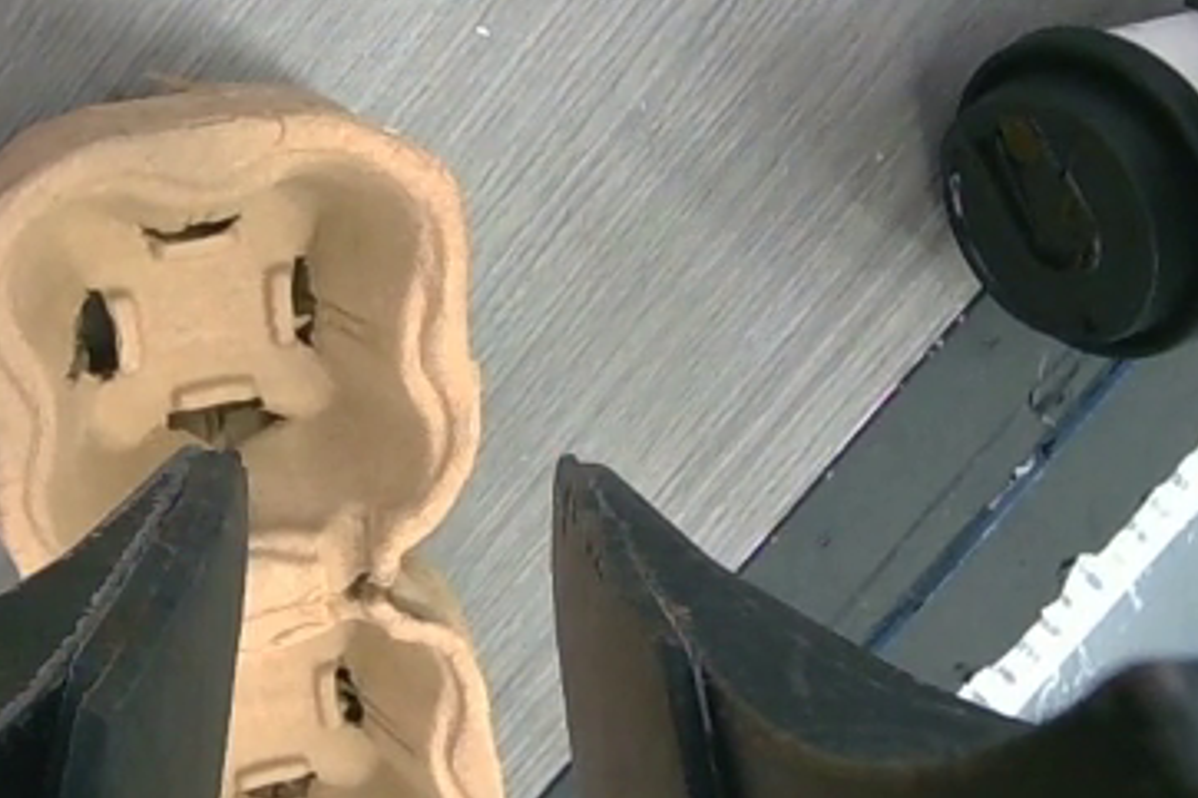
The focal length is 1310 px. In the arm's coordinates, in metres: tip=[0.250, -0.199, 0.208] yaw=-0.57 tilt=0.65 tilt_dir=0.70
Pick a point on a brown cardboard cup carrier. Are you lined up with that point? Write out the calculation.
Brown cardboard cup carrier: pixel (223, 342)
Where the gripper would land, going straight down: (249, 225)
Error right in the picture ≈ -0.007 m
Error up in the picture ≈ -0.028 m
Picture right, in the arm's axes = (cos(yaw), sin(yaw)) = (cos(-0.57), sin(-0.57)) = (0.842, -0.540)
Picture up, in the arm's axes = (-sin(yaw), cos(yaw)) = (0.540, 0.842)
Move = error right × picture right + error up × picture up = -0.007 × (0.842, -0.540) + (-0.028) × (0.540, 0.842) = (-0.021, -0.020) m
Goal = tip + move = (0.250, -0.199) + (-0.021, -0.020) = (0.229, -0.219) m
Distance to move = √((-0.021)² + (-0.020)²) = 0.029 m
Lined up (within 0.02 m)? 0.029 ≥ 0.02, so no
